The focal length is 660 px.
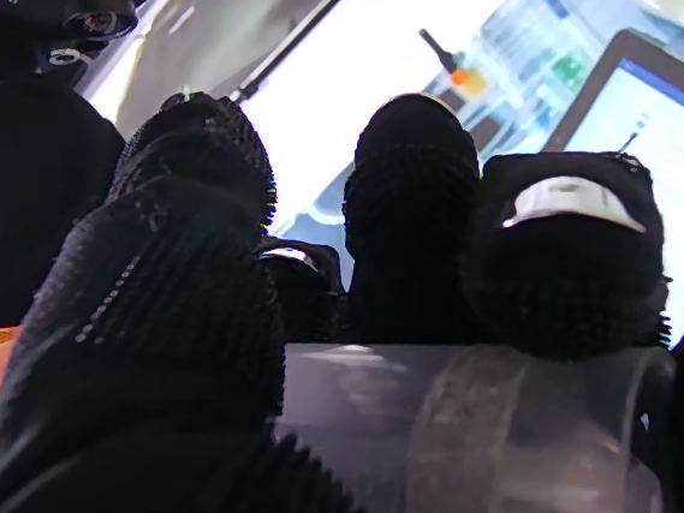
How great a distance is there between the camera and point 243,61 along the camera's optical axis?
174.8 cm

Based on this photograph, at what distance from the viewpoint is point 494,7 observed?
1.091m

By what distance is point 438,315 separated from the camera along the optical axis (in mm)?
123

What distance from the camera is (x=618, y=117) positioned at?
0.851 meters

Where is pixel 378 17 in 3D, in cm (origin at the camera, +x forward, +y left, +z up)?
(138.0, -8.0, 50.6)

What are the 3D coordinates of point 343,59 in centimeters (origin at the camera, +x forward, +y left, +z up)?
(140.3, -0.7, 42.2)

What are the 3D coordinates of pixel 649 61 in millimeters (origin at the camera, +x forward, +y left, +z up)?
(851, -418, 264)

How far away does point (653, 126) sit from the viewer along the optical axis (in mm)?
812

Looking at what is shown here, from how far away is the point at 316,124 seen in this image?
4.444 ft

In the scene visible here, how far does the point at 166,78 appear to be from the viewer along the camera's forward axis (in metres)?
2.200

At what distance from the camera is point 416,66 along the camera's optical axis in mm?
1182

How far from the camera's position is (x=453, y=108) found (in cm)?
105.4

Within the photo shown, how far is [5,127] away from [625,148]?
2.605ft

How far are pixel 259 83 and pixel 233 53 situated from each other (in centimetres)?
29.3

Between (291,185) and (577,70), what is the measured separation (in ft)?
1.962

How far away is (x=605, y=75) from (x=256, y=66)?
97.3cm

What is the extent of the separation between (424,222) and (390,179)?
0.034 ft
